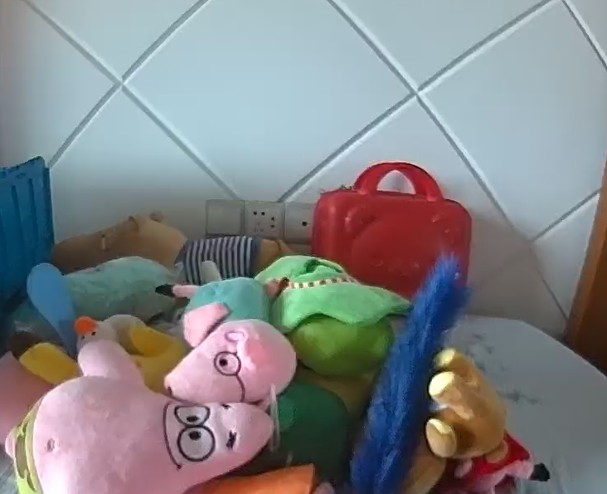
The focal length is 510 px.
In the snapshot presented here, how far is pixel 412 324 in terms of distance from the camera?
21.62 inches

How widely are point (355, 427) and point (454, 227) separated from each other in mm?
520

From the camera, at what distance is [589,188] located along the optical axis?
1.070 m

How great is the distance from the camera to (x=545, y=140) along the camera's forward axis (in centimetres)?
104.4

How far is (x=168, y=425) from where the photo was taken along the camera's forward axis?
40.6cm

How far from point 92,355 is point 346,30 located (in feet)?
2.654

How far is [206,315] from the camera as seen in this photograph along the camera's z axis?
1.716 ft

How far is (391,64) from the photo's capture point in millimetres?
1006

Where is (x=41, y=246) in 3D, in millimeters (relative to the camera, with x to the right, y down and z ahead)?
(-471, -24, 847)

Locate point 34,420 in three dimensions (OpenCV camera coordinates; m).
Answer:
(-0.239, 0.141, 0.388)

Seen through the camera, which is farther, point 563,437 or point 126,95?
point 126,95

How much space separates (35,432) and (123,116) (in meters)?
0.799

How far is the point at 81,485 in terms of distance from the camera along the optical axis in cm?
35.3

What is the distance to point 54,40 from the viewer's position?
0.968 metres

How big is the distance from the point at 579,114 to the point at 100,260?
1048 mm

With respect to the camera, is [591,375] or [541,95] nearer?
[591,375]

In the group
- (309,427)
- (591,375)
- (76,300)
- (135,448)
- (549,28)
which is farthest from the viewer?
(549,28)

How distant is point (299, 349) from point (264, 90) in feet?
2.158

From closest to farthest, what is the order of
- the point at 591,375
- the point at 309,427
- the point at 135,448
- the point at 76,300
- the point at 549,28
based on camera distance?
the point at 135,448 → the point at 309,427 → the point at 76,300 → the point at 591,375 → the point at 549,28

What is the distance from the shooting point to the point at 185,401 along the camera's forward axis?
44.4cm

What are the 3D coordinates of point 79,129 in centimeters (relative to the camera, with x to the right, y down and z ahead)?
(-47.8, -27.9, 103.3)

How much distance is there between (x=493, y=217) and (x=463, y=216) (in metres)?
0.181

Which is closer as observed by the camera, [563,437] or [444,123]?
[563,437]
